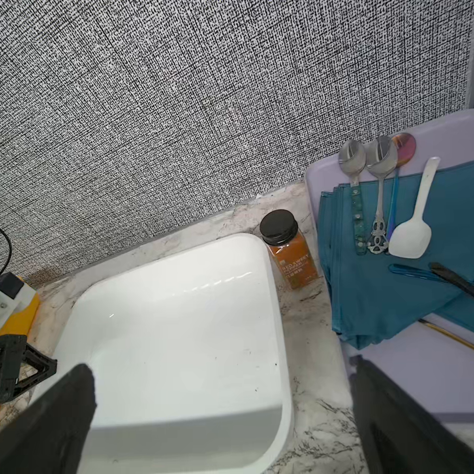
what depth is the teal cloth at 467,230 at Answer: 30.3 centimetres
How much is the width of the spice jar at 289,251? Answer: 4.6 centimetres
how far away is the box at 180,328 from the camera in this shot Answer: 37.6 centimetres
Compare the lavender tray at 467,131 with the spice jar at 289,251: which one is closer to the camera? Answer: The spice jar
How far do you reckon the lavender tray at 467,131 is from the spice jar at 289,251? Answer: 33.8 centimetres
